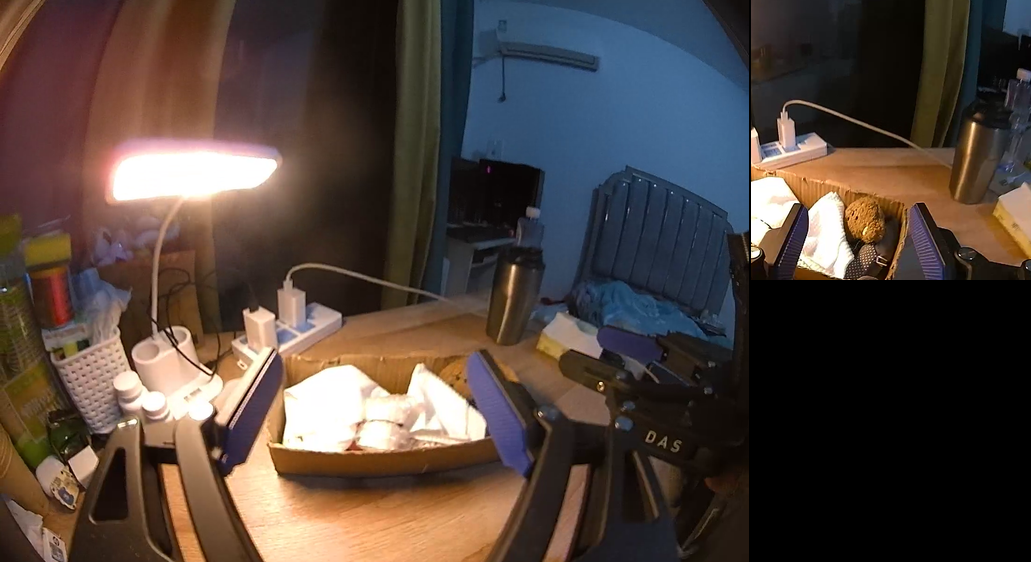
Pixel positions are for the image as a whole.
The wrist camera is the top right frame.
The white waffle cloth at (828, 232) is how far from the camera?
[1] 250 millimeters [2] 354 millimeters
[1]

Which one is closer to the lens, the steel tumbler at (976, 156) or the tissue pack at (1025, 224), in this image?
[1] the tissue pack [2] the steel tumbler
[1]

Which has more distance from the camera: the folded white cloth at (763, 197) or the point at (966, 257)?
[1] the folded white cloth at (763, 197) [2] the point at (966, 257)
[1]

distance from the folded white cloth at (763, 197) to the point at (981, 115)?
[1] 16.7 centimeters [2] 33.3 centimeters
[2]

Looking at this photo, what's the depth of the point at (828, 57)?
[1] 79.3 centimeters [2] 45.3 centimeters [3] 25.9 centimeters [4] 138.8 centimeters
[1]

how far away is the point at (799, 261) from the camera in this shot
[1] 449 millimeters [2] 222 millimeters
[2]

